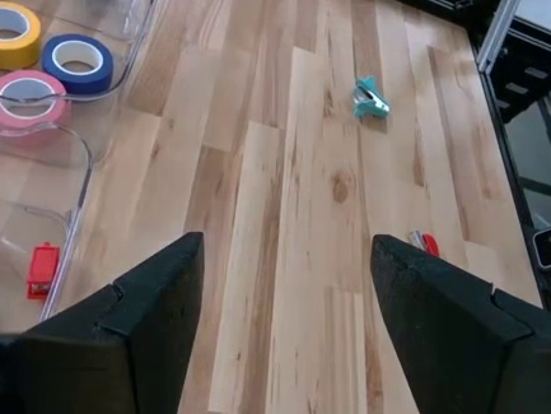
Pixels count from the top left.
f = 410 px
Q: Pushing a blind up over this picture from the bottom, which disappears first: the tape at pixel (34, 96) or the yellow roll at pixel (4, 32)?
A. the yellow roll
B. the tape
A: B
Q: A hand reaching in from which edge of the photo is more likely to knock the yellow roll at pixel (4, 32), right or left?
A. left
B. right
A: A
